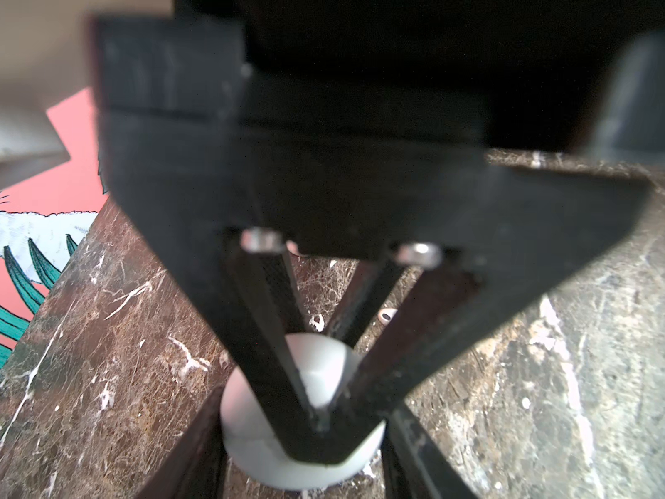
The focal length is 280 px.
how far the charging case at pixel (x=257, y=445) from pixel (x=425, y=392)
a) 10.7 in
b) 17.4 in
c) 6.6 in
c
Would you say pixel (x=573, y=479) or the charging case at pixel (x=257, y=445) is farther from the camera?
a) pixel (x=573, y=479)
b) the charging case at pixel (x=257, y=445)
a
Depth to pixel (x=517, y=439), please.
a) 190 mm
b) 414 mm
a
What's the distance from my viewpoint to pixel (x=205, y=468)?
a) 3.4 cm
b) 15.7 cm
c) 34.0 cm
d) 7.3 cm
d
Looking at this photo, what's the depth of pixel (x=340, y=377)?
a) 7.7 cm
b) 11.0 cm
a
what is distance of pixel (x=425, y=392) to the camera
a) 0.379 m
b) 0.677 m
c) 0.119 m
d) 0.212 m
d
